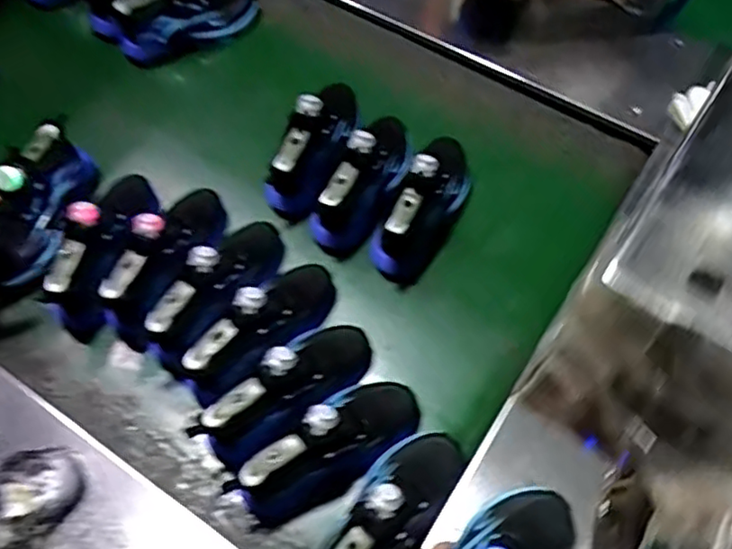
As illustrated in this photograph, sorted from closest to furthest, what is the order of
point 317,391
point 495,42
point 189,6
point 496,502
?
point 496,502 → point 317,391 → point 189,6 → point 495,42

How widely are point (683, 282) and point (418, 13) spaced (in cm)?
124.3

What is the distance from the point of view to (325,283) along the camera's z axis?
88.1cm

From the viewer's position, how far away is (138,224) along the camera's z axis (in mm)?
808

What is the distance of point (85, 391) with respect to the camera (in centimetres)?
82.5

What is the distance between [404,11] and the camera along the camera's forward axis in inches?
48.93

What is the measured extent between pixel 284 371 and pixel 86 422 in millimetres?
278

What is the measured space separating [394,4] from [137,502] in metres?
0.955

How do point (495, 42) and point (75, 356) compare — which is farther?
point (495, 42)

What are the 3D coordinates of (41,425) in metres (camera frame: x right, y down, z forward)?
(-0.393, 0.183, 0.783)

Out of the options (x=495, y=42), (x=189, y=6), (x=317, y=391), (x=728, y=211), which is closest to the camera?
(x=728, y=211)

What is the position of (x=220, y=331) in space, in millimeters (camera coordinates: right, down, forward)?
(-174, 68, 771)

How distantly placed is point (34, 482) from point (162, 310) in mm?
237

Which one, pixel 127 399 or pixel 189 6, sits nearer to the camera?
pixel 127 399

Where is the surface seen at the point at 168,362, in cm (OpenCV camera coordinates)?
(-24.0, 10.7, 78.5)

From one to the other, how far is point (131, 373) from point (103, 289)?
0.120 meters

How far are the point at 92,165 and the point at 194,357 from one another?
355 millimetres

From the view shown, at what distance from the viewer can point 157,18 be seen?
0.997 m

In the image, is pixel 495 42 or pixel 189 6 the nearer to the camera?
pixel 189 6

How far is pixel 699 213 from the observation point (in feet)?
0.493

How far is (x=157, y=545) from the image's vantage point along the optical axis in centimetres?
72.9

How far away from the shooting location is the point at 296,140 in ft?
2.914

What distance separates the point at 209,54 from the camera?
1070 millimetres
